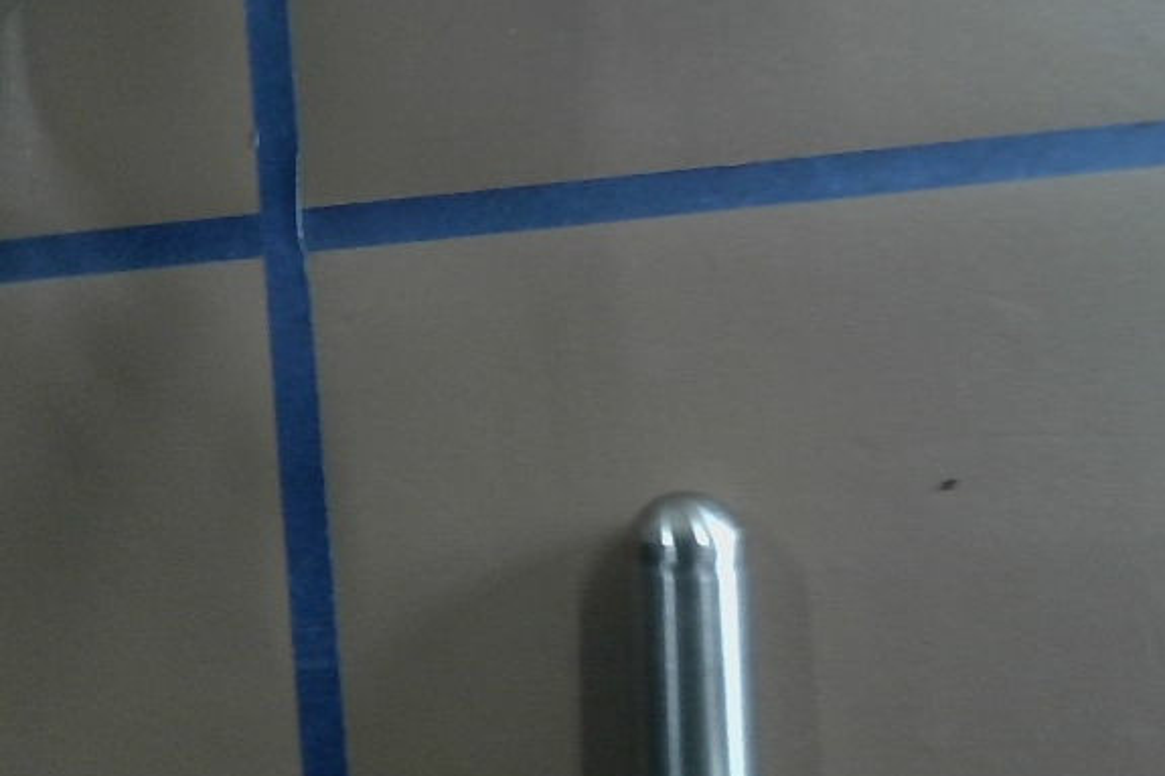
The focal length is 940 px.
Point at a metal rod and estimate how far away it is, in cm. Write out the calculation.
Location: (691, 541)
Edge pixels: (644, 653), (745, 648)
Span in pixels = sqrt((745 - 644)^2 + (653 - 648)^2) = 101 px
Actual span: about 2.0 cm
Depth = focal length * actual span / span in pixels = 940 * 2.0 / 101 = 18.6 cm
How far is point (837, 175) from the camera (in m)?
0.201
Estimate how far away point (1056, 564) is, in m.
0.193
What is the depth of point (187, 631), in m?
0.201
